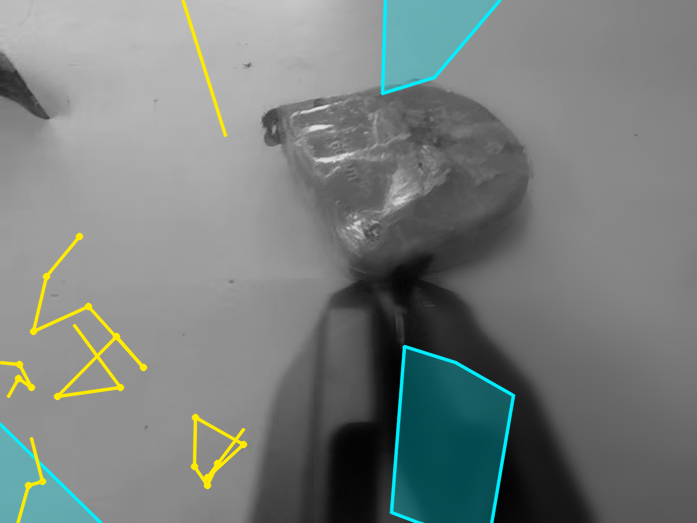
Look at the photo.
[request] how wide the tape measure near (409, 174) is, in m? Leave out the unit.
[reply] 0.05
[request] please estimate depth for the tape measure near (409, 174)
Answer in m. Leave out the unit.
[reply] 0.10
